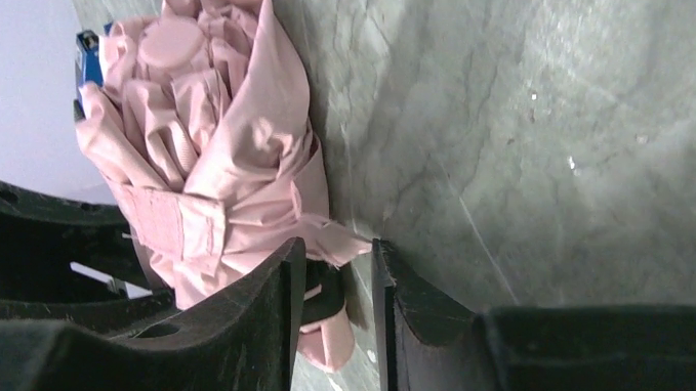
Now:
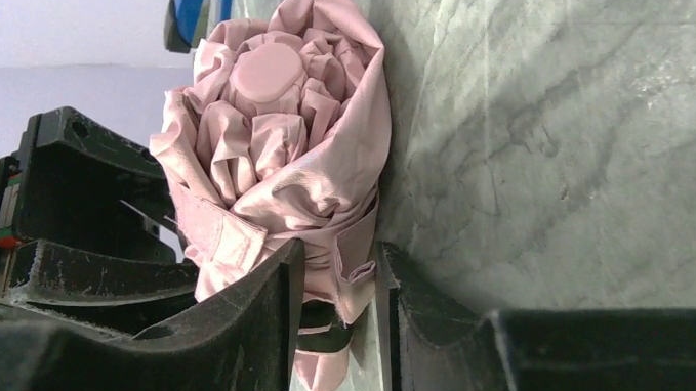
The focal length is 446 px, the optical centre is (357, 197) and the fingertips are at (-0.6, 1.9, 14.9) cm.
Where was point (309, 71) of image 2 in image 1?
[210, 36]
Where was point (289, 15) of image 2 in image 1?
[177, 2]
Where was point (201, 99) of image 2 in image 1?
[117, 88]
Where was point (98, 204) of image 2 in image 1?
[49, 269]
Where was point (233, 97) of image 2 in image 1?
[146, 74]
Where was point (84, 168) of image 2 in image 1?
[23, 234]
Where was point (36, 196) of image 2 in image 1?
out of view
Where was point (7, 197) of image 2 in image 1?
out of view
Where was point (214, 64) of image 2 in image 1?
[119, 55]
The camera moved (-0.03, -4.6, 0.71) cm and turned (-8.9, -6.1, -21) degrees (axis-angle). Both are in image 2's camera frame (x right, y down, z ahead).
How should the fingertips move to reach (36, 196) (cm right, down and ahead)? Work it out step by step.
In image 1: out of view, so can't triangulate
Depth ~ 17.3 cm
Right of the camera ~ -12.6 cm
Down from the camera ~ -0.1 cm
Offset = (right, down, depth) - fingertips = (-12.6, -0.1, 17.3) - (-0.6, 1.9, 14.9) = (-12.0, -2.0, 2.4) cm
Between the fingers? no
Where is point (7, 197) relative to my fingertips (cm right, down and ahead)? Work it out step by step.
In image 1: out of view, so can't triangulate
Depth ~ 17.0 cm
Right of the camera ~ -13.5 cm
Down from the camera ~ 0.0 cm
Offset = (right, down, depth) - fingertips = (-13.5, 0.0, 17.0) - (-0.6, 1.9, 14.9) = (-12.9, -1.9, 2.1) cm
Between the fingers? no
